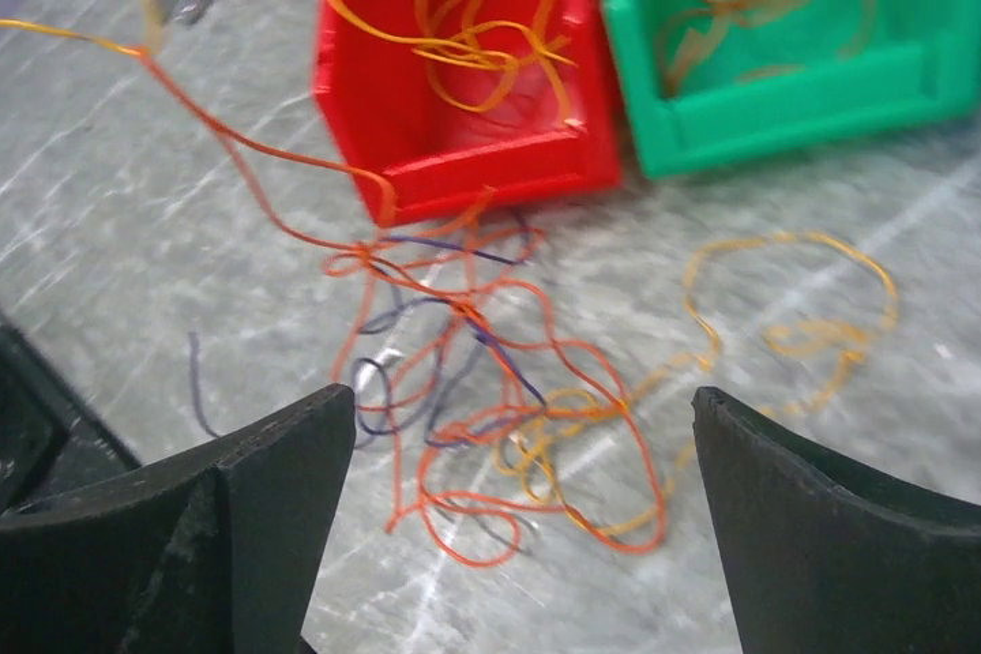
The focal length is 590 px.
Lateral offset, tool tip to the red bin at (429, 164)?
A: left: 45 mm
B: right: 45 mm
A
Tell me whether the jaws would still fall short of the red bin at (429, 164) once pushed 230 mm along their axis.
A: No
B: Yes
A
